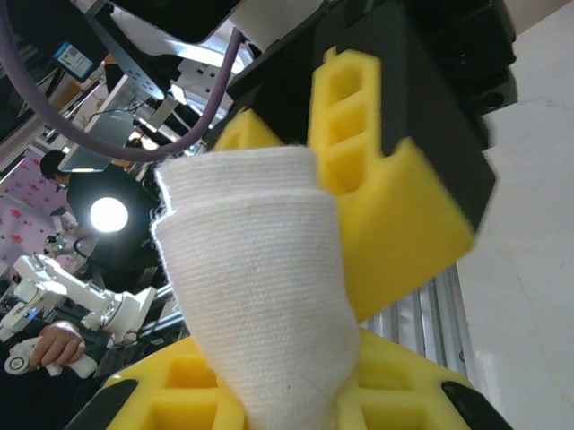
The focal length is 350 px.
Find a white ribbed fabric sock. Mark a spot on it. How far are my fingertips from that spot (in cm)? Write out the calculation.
Where the fingertips would meet: pixel (290, 340), depth ≈ 9.4 cm
White ribbed fabric sock: pixel (247, 239), depth ≈ 5.6 cm
Forward = object depth - fingertip depth = 5.6 - 9.4 = -3.8 cm
Right of the fingertips ≈ -0.7 cm
Down from the fingertips ≈ -3.0 cm
Total distance = √(forward² + right² + down²) = √((-3.8)² + (-0.7)² + (-3.0)²) = 4.9 cm
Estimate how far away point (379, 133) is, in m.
0.07
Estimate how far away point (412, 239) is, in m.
0.07
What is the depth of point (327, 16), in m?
0.10
